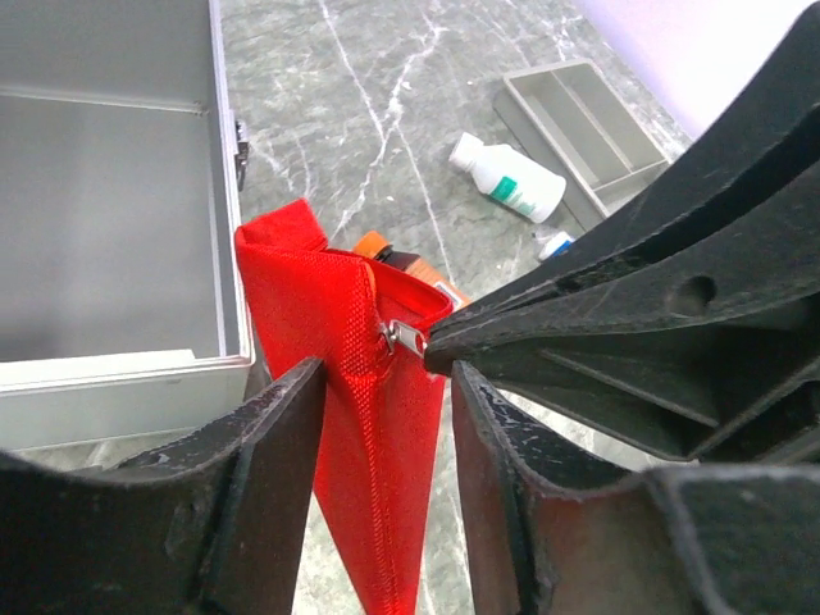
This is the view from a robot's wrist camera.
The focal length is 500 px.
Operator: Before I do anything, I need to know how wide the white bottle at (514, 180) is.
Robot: 43mm.
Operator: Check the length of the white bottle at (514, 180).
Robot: 100mm.
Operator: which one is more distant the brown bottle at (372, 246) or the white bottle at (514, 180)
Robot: The white bottle.
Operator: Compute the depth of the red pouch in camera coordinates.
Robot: 148mm.
